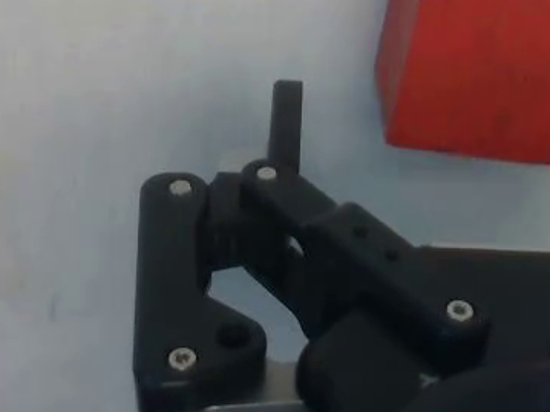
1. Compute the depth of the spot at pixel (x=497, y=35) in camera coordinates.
232 millimeters
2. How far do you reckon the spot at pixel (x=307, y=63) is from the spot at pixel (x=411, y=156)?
49 millimeters
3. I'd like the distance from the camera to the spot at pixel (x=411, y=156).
312 millimeters
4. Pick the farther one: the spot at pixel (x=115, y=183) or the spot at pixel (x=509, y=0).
The spot at pixel (x=115, y=183)
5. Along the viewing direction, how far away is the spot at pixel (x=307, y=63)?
293 millimeters
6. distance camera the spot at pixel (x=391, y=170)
315 millimeters
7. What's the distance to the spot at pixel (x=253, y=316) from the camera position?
355 millimeters
